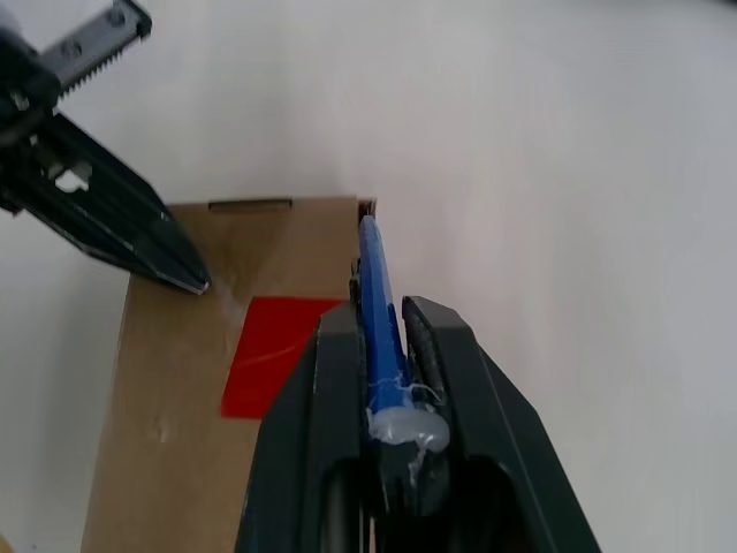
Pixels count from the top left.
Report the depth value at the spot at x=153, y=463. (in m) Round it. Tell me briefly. Approximately 0.14 meters.
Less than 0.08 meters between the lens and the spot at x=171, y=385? no
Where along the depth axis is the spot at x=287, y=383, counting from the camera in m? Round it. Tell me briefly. I'd say 0.07 meters.
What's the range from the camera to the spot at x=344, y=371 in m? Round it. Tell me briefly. 0.07 meters.
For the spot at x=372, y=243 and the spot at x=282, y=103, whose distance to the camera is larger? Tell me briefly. the spot at x=282, y=103
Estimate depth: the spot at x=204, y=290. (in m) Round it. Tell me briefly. I'd estimate 0.16 meters.
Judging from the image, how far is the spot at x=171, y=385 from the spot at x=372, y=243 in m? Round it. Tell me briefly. approx 0.09 meters
